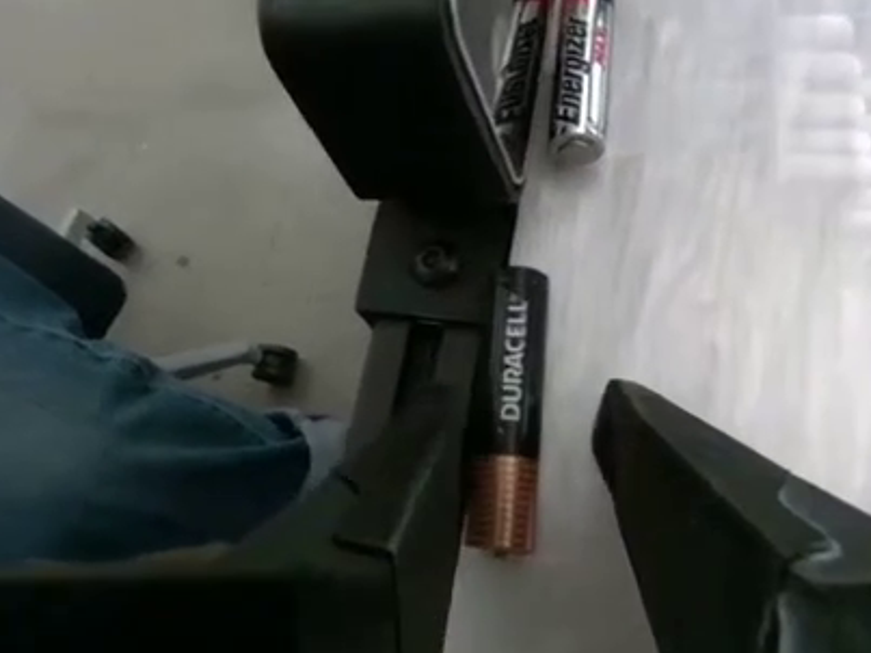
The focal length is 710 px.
Does the black-and-copper Duracell battery at pixel (500,532) lie closer than 60 mm to the tips of the claw? Write 1 for yes and 0 for no.
1
